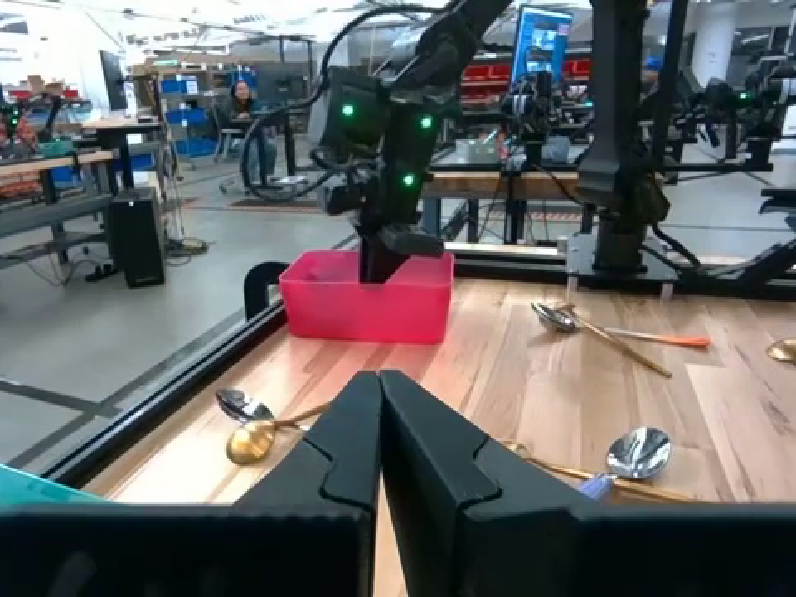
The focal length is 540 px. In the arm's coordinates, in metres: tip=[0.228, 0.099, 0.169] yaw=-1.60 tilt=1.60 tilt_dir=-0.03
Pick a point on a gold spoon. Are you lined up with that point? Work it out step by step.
Gold spoon: pixel (251, 441)
Spot straight below the gripper: below the image
Gap right in the image ~ -0.082 m
Gap up in the image ~ 0.251 m
Image right, in the arm's axes = (cos(yaw), sin(yaw)) = (cos(-1.60), sin(-1.60)) = (-0.029, -1.000)
Image up, in the arm's axes = (-sin(yaw), cos(yaw)) = (1.000, -0.029)
Move = gap right * image right + gap up * image up = -0.082 * (-0.029, -1.000) + 0.251 * (1.000, -0.029) = (0.253, 0.075) m
Goal = tip + move = (0.228, 0.099) + (0.253, 0.075) = (0.481, 0.174) m
Distance to move = sqrt(0.253**2 + 0.075**2) = 0.264 m
Lined up (within 0.02 m)? 0.264 >= 0.02, so no
